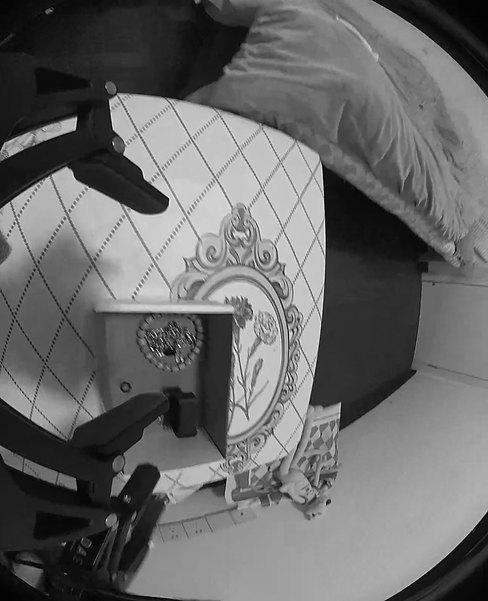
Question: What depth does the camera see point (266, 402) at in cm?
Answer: 32.5

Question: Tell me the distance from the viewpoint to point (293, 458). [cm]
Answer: 69.4

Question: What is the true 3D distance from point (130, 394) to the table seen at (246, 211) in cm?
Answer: 26.6

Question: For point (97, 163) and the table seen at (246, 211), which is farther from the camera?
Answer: table seen at (246, 211)

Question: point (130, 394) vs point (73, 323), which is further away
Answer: point (130, 394)

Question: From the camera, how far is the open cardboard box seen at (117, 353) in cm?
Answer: 22.5

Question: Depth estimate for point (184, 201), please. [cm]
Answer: 24.1

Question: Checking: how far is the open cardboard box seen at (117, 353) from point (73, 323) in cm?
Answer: 6.0

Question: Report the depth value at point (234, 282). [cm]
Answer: 28.1

